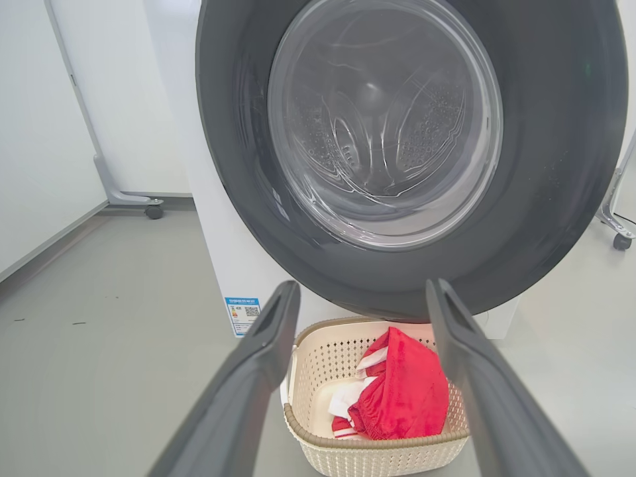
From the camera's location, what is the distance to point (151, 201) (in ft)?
3.919

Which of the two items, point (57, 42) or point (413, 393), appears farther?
point (57, 42)

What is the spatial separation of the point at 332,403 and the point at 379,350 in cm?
11.9

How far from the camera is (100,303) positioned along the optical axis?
2.640 feet

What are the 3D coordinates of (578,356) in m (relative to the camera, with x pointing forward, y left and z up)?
(0.628, -0.565, -0.258)

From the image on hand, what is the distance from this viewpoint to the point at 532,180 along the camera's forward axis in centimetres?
30.1

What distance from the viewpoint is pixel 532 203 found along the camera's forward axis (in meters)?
0.305

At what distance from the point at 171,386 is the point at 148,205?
2.503 feet

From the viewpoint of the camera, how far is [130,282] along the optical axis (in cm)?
87.0

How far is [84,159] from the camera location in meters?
1.093

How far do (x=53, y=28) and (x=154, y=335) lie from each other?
82.7cm

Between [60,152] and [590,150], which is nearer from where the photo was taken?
[590,150]

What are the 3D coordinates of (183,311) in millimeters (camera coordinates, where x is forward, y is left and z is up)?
(773, 302, -168)

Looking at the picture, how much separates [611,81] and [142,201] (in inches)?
50.08

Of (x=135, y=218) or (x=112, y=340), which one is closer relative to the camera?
(x=112, y=340)

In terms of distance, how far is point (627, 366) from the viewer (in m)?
0.597

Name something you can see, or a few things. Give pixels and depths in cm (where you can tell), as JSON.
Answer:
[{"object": "door glass", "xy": [383, 120]}, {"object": "basket", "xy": [371, 458], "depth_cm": 37.3}]

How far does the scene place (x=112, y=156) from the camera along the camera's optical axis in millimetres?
1145
